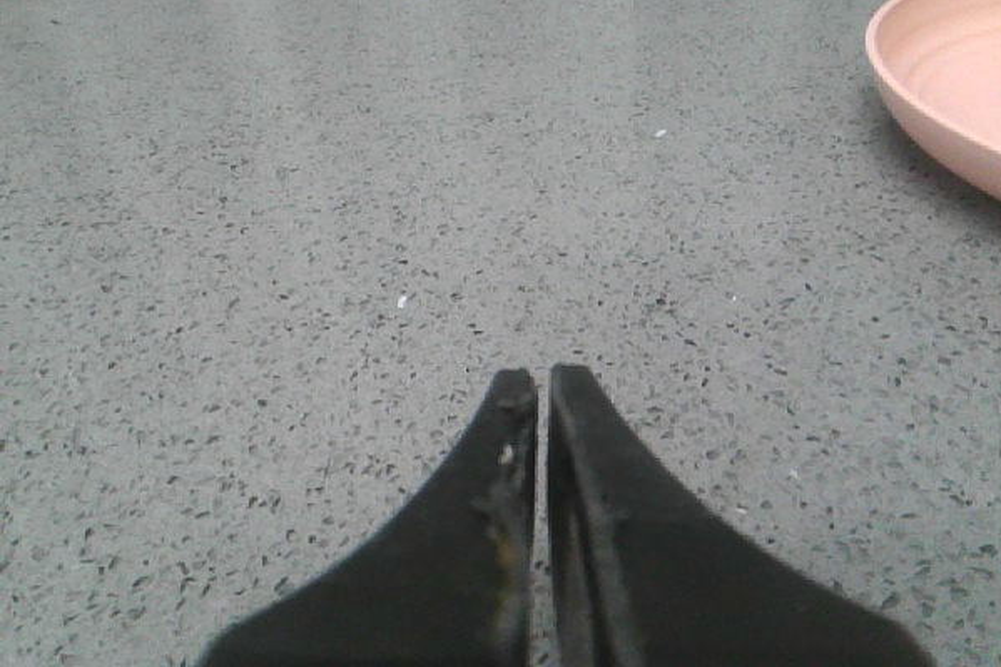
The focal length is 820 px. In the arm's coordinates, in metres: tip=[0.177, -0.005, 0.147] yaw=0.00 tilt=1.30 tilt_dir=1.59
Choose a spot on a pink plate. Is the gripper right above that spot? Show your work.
Pink plate: pixel (966, 49)
Going straight down, the gripper lands at: (540, 644)
Offset right in the image ≈ 0.165 m
Offset up in the image ≈ 0.222 m
Image right, in the arm's axes = (cos(yaw), sin(yaw)) = (cos(0.00), sin(0.00)) = (1.000, 0.000)
Image up, in the arm's axes = (-sin(yaw), cos(yaw)) = (0.000, 1.000)
Move = offset right * image right + offset up * image up = 0.165 * (1.000, 0.000) + 0.222 * (0.000, 1.000) = (0.165, 0.222) m
Target = tip + move = (0.177, -0.005) + (0.165, 0.222) = (0.342, 0.217) m
Length of the move = sqrt(0.165^2 + 0.222^2) = 0.277 m
Lined up (within 0.02 m)? 0.277 >= 0.02, so no
